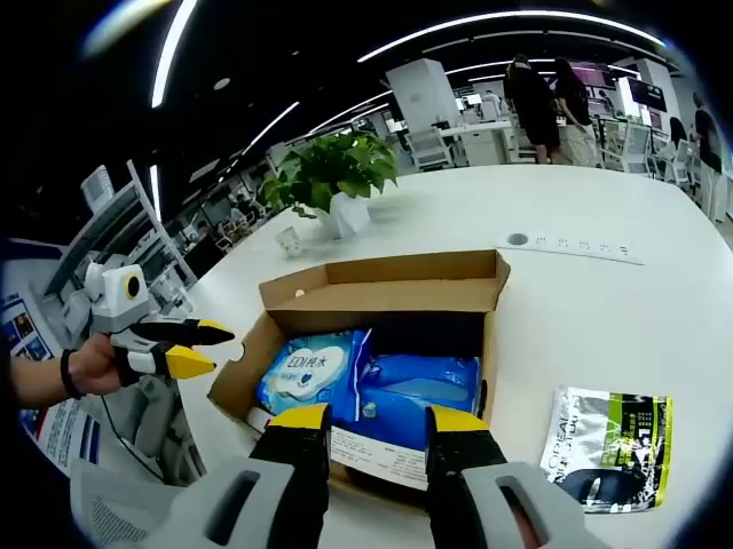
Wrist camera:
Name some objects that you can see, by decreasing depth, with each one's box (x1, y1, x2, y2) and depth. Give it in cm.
1. white office chair: [481, 101, 499, 121]; 352.2 cm
2. white office chair: [405, 127, 454, 169]; 269.1 cm
3. white desk: [440, 120, 512, 166]; 226.6 cm
4. white office chair: [507, 112, 537, 164]; 209.4 cm
5. green potted plant: [260, 132, 396, 238]; 52.8 cm
6. blue plastic package: [257, 331, 369, 422]; 25.3 cm
7. blue wet wipes pack: [361, 355, 480, 390]; 21.7 cm
8. brown cardboard box: [208, 250, 510, 503]; 21.6 cm
9. blue plastic package: [347, 355, 480, 451]; 18.9 cm

